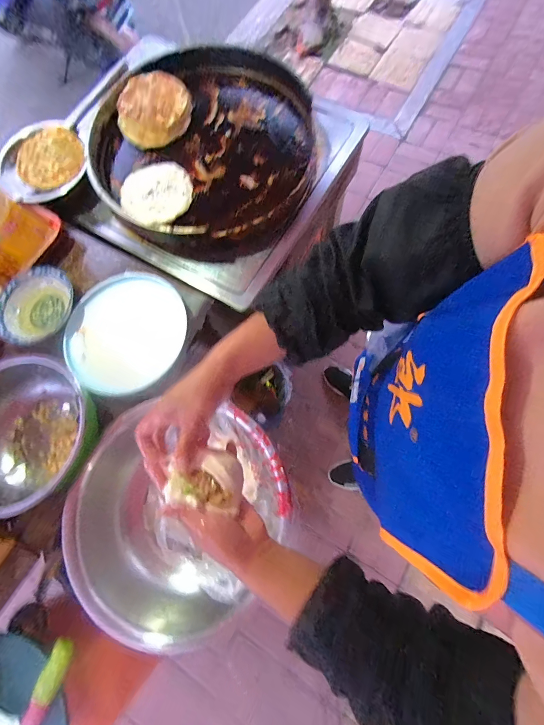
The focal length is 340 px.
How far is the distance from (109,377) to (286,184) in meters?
0.604

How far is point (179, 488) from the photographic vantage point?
14.92 inches

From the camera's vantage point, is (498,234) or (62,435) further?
(62,435)

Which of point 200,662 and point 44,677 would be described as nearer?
point 44,677

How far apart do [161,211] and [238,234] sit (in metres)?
0.191

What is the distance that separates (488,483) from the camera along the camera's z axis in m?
0.192

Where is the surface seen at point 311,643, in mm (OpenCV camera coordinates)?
(37, 261, 312)

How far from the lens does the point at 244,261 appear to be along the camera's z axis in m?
0.787

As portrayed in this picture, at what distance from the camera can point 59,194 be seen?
813mm

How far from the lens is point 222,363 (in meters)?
0.382

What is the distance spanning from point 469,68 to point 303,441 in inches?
96.89

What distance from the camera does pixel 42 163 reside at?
0.844m

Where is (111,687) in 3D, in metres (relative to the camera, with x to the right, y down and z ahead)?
(-0.382, 0.772, 0.798)

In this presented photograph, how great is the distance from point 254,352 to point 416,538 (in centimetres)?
23.3

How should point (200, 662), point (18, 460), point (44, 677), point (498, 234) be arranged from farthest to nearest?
point (200, 662) > point (18, 460) > point (44, 677) > point (498, 234)

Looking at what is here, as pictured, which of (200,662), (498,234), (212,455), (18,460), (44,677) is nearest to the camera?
(498,234)

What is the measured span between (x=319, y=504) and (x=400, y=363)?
1.113m

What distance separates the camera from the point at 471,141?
1.821 meters

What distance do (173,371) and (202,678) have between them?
1.139 metres

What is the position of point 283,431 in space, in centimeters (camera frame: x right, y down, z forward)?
(4.6, 27.8, 134.7)

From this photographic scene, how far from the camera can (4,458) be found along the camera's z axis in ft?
2.152

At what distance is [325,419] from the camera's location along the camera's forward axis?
1372mm

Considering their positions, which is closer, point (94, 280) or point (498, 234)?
point (498, 234)
